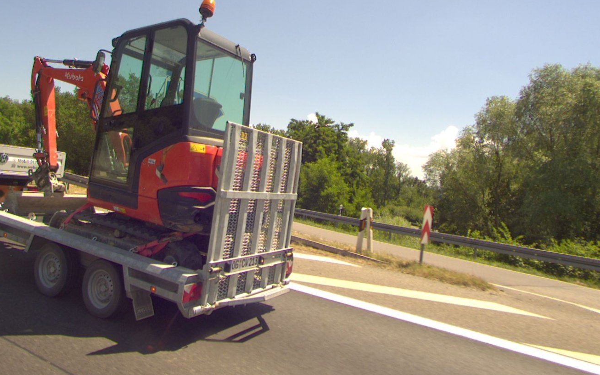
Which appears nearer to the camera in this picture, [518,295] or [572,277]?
[518,295]

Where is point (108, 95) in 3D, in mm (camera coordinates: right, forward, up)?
(-2461, 5548, 1137)

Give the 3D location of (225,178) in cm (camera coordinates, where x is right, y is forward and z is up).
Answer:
(-64, 378, 7)

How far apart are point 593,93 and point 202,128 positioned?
3298 centimetres

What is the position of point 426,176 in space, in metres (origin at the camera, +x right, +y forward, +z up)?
(9.83, 36.93, 0.87)

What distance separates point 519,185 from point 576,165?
451 inches

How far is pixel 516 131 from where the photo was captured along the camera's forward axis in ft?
118

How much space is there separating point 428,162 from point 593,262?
2245 centimetres

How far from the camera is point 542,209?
100 feet

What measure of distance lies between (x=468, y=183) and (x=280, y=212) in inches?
1414

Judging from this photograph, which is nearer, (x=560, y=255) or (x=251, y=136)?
(x=251, y=136)

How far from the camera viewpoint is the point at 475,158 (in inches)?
1365

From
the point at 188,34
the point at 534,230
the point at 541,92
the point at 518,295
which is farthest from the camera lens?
the point at 534,230

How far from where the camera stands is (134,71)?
17.3 ft

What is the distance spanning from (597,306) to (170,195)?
8.25 m

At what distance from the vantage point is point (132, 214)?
5904 mm

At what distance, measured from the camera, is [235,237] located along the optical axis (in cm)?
372

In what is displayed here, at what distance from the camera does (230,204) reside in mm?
3723

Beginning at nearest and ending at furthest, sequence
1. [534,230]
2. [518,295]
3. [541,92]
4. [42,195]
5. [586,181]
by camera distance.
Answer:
[42,195], [518,295], [586,181], [541,92], [534,230]

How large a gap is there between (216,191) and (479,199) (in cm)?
3625

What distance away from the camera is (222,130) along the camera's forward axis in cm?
388

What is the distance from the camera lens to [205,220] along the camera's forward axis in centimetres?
385
